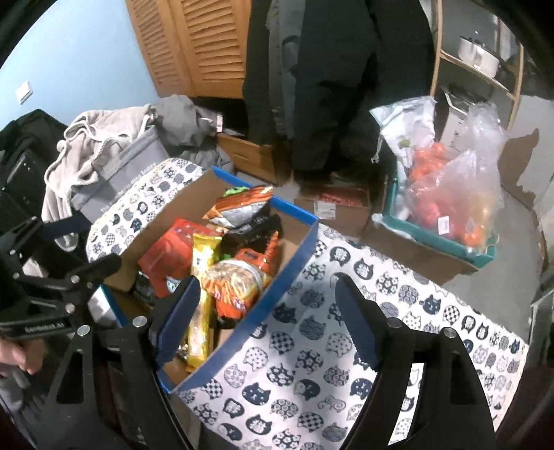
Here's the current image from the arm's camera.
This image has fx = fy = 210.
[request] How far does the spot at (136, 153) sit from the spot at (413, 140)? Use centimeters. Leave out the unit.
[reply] 77
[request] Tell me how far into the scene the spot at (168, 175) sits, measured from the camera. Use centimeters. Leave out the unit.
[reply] 57
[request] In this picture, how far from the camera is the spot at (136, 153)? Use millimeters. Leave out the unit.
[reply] 524
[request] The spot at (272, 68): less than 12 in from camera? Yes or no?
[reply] no
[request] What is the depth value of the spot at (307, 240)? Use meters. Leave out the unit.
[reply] 0.29
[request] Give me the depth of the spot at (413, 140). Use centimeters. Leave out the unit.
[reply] 43
